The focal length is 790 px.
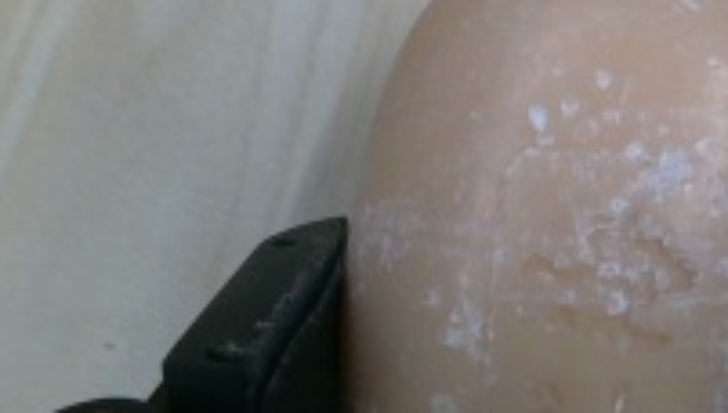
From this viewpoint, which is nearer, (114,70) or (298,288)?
(298,288)

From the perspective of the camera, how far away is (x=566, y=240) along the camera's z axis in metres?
0.071

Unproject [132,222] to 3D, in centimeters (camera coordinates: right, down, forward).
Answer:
(-3.6, 0.3, 13.3)

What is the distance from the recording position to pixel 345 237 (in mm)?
93

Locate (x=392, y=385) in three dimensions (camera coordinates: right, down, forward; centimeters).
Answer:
(0.3, 1.8, 7.8)

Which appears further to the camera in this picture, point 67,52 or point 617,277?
point 67,52

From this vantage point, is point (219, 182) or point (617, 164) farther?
point (219, 182)

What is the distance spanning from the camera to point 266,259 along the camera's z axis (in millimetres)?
89

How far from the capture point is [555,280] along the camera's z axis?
0.232 ft

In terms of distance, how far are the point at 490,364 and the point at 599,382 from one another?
0.034 feet

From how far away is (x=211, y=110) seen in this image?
5.14 inches

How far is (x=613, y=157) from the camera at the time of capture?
2.78 inches

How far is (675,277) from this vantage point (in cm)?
6.9

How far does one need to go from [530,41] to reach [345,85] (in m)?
0.055

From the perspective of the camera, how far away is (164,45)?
0.434 feet

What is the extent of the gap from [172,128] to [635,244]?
8.4 cm

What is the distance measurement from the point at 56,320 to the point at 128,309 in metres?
0.012

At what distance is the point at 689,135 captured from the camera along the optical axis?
0.229 ft

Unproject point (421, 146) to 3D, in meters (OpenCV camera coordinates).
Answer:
(0.006, -0.006, 0.079)

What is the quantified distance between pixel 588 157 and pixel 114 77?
87mm

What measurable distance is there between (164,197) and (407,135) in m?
0.063
